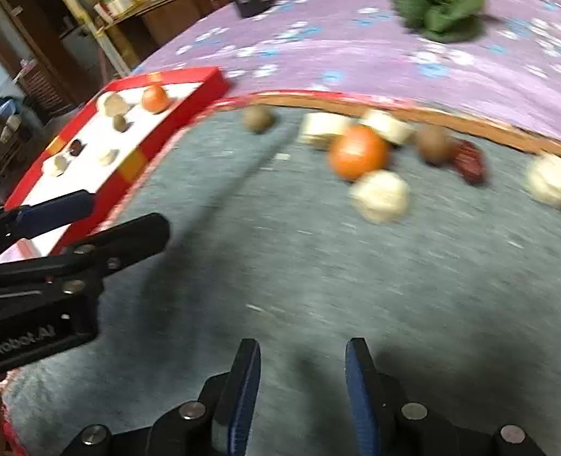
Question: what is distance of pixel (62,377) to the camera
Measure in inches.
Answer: 7.1 in

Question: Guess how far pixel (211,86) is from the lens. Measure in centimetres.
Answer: 30.5 cm

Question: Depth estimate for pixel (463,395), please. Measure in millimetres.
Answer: 112 mm

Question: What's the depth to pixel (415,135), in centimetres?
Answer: 19.8 cm

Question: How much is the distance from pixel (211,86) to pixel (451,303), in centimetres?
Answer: 28.5 cm

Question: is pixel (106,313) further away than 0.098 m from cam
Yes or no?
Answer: yes

